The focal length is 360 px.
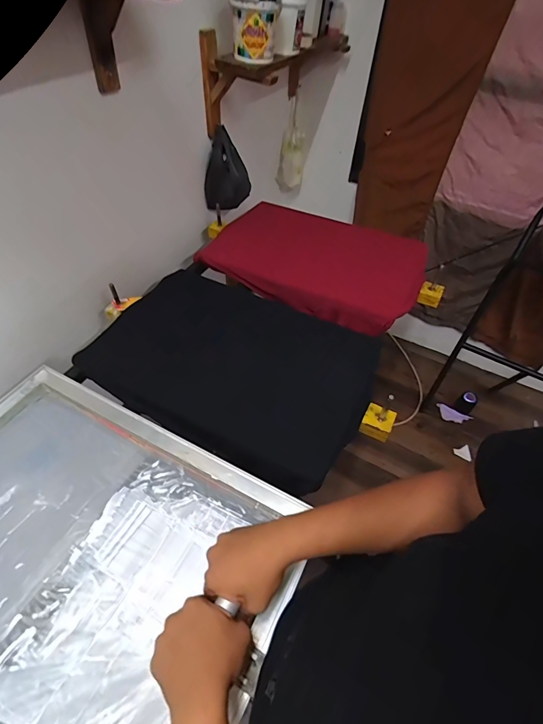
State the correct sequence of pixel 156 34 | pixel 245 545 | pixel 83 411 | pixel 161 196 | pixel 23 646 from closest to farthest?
pixel 245 545 → pixel 23 646 → pixel 83 411 → pixel 156 34 → pixel 161 196

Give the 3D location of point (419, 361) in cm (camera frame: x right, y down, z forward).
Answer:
(84.9, -0.2, 208.4)

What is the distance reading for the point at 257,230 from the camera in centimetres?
136.4

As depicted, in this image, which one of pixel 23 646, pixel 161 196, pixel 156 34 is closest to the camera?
pixel 23 646

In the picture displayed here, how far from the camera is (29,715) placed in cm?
45.9

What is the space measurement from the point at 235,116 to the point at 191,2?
0.56 metres

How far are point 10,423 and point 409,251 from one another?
3.722ft

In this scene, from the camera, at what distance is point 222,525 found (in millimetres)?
615

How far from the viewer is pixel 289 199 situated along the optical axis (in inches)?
66.66

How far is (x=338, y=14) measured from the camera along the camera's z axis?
1.14m

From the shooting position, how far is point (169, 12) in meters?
0.84

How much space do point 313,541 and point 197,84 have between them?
1.17 m

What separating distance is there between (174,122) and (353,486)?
1.45 meters

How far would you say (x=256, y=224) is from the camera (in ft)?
4.46

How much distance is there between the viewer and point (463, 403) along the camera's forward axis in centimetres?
193.6

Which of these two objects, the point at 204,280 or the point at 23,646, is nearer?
the point at 23,646

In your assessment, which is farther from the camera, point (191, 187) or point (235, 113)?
point (235, 113)

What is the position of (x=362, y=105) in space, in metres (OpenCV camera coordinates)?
(0.338, -0.949, 1.344)

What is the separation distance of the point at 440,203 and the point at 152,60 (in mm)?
1142

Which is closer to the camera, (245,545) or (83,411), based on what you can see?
(245,545)

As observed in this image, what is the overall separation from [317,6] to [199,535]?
145.3 centimetres

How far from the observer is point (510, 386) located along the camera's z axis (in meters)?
1.92

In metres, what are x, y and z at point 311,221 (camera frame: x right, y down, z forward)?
(0.138, -0.486, 1.255)
